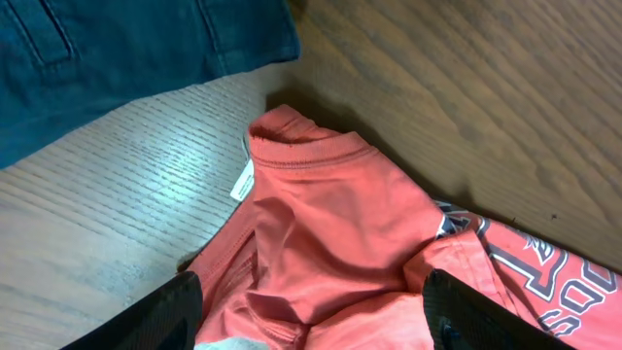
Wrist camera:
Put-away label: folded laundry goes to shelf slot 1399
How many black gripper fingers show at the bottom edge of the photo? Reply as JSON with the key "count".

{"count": 2}

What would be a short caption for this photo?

Crumpled red and blue garments

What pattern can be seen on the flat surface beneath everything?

It has a streaky wood grain.

Estimate the camera's range to the white neck label @ (241, 181). Answer in millimeters. A rough figure will do.

About 221mm

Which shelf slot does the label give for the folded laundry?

Slot 1399

